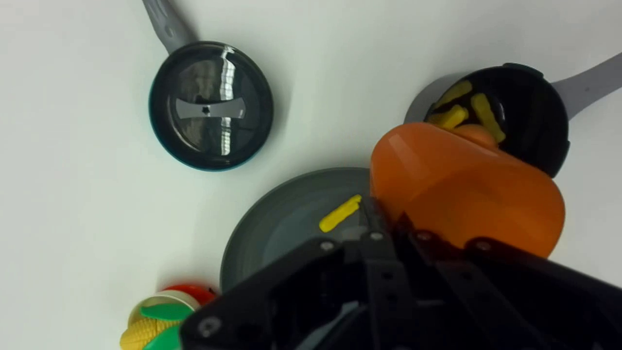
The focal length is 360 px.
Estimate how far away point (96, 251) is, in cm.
39.4
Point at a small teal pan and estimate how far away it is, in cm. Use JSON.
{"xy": [210, 97], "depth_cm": 32.6}
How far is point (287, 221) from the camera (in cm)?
37.8
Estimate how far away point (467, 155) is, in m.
0.158
